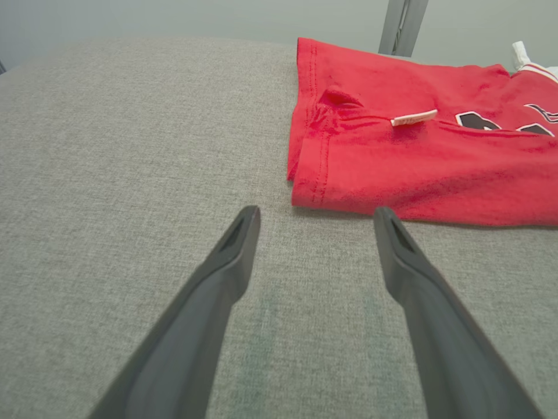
How far away does pixel (455, 387) sit from the point where this was shot?
(a) 0.05 m (b) 0.02 m (c) 0.03 m (d) 0.08 m

(a) 0.05 m

Pixel (415, 102) and pixel (17, 227): which is further from the camera?
(a) pixel (415, 102) (b) pixel (17, 227)

(a) pixel (415, 102)

I want to know how far pixel (173, 323) is from the camera.
(a) 0.04 m (b) 0.07 m (c) 0.01 m (d) 0.02 m

(b) 0.07 m

How far is pixel (47, 197) away from pixel (242, 128)?
(a) 0.07 m (b) 0.45 m (c) 0.13 m (d) 0.24 m

(c) 0.13 m

Tell me the distance between the camera and pixel (47, 197).
(a) 0.18 m (b) 0.09 m

(a) 0.18 m

Work out which of pixel (254, 326) and pixel (242, 128) is closer to the camera.
(a) pixel (242, 128) (b) pixel (254, 326)

(b) pixel (254, 326)

